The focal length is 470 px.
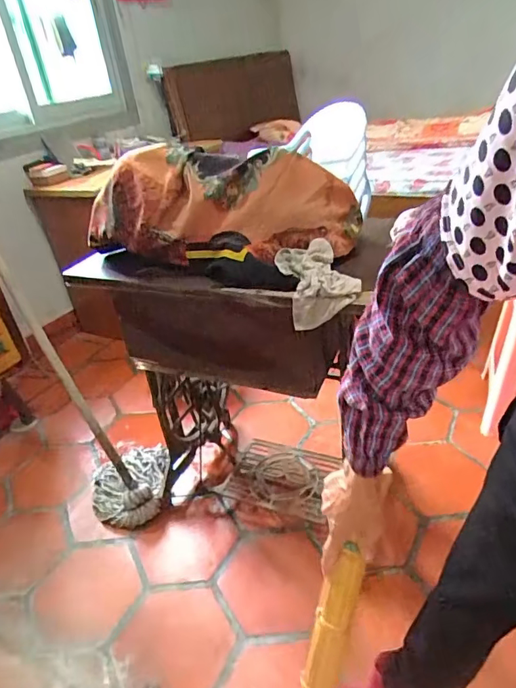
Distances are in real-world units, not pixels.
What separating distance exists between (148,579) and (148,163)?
93.8 centimetres

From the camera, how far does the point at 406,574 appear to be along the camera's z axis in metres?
1.070

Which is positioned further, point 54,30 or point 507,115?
point 54,30

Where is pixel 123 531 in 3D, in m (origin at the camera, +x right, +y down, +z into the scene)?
(-0.360, 0.500, 1.264)

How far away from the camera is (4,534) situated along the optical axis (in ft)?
4.125

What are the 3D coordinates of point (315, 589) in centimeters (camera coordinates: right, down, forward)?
(12.9, 55.0, 106.1)

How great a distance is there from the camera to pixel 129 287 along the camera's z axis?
2.968ft

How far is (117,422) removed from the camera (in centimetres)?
165.7

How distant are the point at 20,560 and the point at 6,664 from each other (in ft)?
0.887

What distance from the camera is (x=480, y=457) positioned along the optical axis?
1.403 m

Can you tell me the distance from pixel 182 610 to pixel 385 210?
1.575m

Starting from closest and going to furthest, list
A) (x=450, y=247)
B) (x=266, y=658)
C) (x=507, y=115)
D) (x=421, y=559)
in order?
1. (x=507, y=115)
2. (x=450, y=247)
3. (x=266, y=658)
4. (x=421, y=559)

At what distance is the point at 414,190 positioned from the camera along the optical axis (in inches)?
78.03

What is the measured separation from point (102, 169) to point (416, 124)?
1.518m

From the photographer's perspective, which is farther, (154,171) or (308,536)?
(308,536)

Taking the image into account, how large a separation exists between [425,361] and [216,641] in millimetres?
889

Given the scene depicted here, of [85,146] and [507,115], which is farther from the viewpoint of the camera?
[85,146]

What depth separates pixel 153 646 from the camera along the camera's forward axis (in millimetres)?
1024

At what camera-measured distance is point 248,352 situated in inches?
37.13

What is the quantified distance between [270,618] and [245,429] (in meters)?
0.666

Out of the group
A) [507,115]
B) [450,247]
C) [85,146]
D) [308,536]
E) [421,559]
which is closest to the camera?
[507,115]

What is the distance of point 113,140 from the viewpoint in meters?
2.003

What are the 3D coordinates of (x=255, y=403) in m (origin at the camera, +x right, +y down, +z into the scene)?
(-0.008, 0.205, 1.635)
